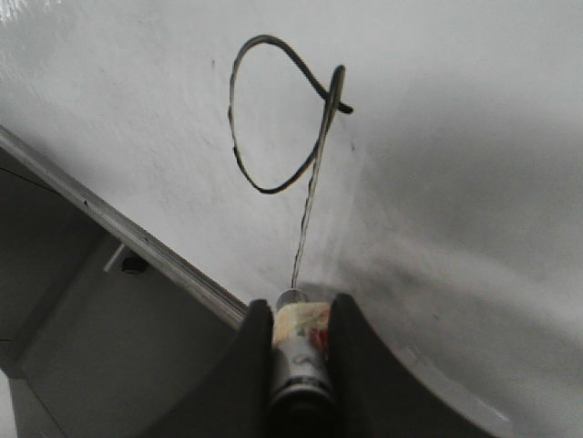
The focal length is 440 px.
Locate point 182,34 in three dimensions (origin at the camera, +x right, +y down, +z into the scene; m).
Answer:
(-0.048, -0.075, 0.192)

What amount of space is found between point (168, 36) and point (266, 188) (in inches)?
3.12

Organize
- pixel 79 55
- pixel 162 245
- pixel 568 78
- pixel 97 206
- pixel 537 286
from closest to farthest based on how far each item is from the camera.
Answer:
pixel 568 78 < pixel 537 286 < pixel 79 55 < pixel 162 245 < pixel 97 206

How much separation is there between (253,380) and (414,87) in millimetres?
105

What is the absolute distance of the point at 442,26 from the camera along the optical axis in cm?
12.9

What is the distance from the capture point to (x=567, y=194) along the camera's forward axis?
0.129 meters

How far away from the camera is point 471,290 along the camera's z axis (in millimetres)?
159

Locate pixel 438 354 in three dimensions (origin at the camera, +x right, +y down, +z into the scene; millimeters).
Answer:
(58, 58, 180)

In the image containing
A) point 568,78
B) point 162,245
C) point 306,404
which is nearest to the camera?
point 306,404

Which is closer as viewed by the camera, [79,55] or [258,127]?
[258,127]

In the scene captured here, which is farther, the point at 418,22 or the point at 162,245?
the point at 162,245

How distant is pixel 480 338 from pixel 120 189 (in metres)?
0.220

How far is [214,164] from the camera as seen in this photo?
0.215 m

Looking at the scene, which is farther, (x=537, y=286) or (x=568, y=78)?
(x=537, y=286)

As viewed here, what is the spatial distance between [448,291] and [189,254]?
15.2 centimetres

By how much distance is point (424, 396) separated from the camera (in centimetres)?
7.1

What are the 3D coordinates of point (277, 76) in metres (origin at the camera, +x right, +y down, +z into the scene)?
(-0.007, -0.051, 0.171)

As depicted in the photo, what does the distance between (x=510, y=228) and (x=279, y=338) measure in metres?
0.089

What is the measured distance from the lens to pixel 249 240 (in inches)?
8.74

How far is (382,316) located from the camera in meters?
0.189

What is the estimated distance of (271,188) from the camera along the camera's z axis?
0.198 meters

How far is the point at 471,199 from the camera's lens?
146 mm

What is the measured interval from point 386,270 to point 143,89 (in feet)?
0.484
